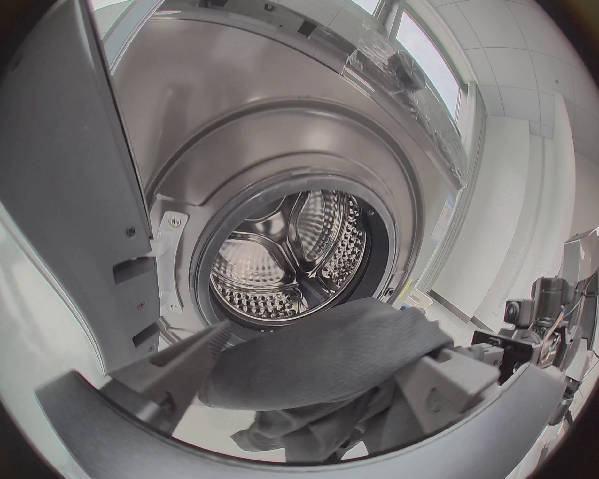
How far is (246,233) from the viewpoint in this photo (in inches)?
17.98

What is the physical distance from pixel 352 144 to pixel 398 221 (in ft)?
0.493

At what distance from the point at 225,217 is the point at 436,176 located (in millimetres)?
334

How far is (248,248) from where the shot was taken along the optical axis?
0.480m

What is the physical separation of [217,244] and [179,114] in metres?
0.127

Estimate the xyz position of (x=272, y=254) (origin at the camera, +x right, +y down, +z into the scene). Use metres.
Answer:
(-0.083, 0.047, 0.514)

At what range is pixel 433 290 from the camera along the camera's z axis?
5.971ft

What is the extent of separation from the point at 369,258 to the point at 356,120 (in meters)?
0.248

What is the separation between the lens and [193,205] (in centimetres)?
13.9

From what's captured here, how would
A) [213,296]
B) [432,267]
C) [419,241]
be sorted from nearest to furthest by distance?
[213,296] < [419,241] < [432,267]

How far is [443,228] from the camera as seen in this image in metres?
0.306

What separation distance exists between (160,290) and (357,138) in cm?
28.4

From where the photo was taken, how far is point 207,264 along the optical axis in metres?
0.162

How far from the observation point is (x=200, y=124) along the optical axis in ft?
0.359

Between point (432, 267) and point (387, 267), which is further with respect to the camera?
point (432, 267)

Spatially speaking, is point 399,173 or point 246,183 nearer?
point 246,183

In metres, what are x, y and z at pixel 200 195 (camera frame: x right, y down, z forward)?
(-0.092, -0.041, 0.138)

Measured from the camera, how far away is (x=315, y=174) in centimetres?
16.4

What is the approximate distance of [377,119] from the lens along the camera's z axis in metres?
0.156

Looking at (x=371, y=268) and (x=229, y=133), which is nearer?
(x=229, y=133)

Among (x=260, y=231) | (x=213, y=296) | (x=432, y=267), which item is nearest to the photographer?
(x=213, y=296)

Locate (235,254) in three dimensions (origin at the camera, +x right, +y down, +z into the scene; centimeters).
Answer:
(-19.0, 4.4, 47.0)

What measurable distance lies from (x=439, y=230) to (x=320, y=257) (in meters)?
0.380
